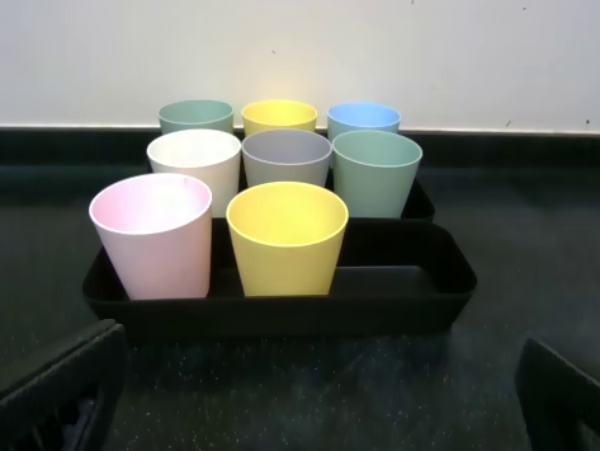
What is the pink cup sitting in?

The pink cup is sitting in a black tray.

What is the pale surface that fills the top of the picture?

It is a plain, pale wall with a few small dark marks.

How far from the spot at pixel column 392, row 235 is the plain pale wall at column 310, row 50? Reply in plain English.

234 mm

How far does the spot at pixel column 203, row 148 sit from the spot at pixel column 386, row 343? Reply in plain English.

Around 230 mm, point to point.

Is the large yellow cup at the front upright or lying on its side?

Upright

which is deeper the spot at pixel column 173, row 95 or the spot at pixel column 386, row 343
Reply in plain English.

The spot at pixel column 173, row 95, I'd say.

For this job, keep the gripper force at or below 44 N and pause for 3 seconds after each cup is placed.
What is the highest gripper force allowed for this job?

44 N

